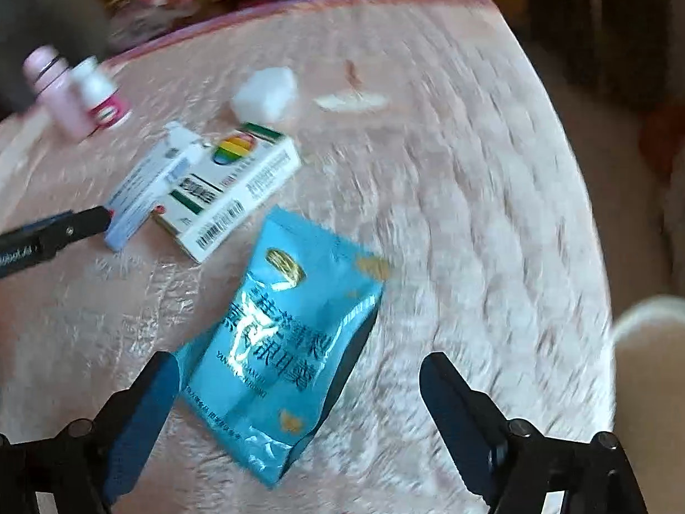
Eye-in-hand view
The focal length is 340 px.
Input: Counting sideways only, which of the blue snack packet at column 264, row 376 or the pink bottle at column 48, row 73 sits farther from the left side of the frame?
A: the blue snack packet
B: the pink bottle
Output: A
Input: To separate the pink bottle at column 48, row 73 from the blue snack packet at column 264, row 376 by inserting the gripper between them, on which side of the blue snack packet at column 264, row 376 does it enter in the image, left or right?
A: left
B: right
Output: A
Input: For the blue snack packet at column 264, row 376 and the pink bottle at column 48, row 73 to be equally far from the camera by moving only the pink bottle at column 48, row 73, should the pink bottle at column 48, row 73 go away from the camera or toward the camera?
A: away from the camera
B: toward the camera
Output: B
